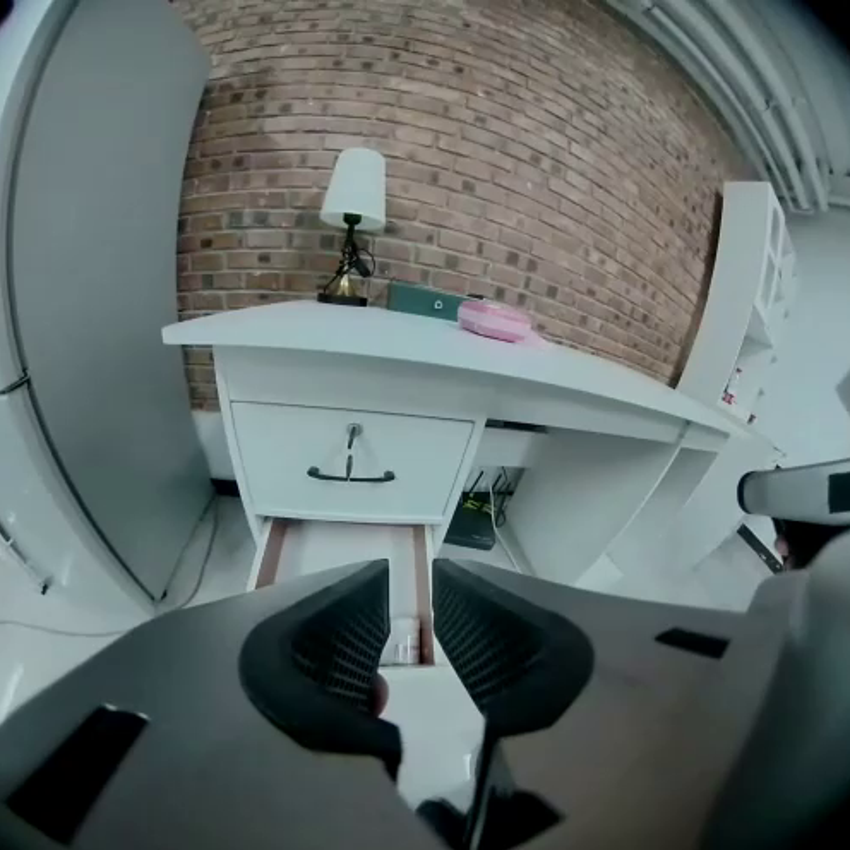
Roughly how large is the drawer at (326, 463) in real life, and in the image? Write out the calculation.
True size ≈ 31.9 cm
Edges: (240, 457), (457, 474)
Apparent size = √((457 - 240)² + (474 - 457)²) = 218 px
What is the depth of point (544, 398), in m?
0.349
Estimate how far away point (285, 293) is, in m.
0.710
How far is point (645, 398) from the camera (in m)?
0.307
